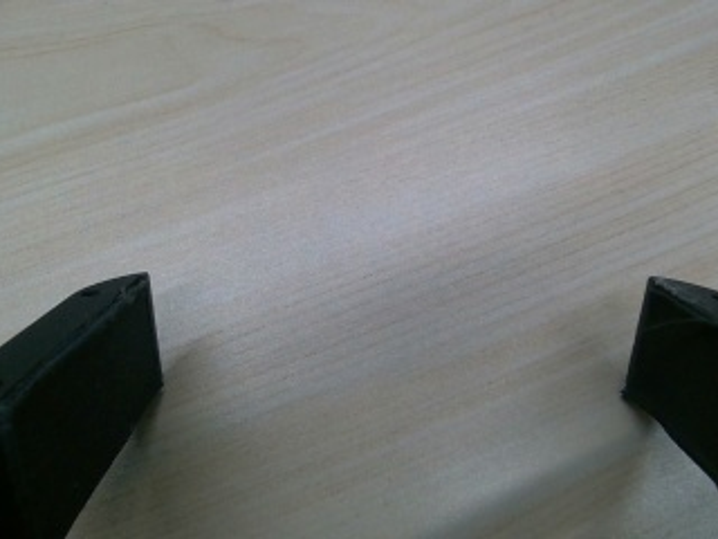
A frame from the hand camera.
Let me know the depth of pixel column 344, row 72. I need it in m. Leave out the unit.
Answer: 0.134
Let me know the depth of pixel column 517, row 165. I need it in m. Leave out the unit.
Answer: 0.120
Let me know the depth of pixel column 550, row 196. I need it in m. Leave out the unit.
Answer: 0.116
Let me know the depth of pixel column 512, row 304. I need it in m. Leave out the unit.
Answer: 0.104
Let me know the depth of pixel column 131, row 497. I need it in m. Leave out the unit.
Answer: 0.087
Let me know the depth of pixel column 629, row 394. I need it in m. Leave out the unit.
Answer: 0.095
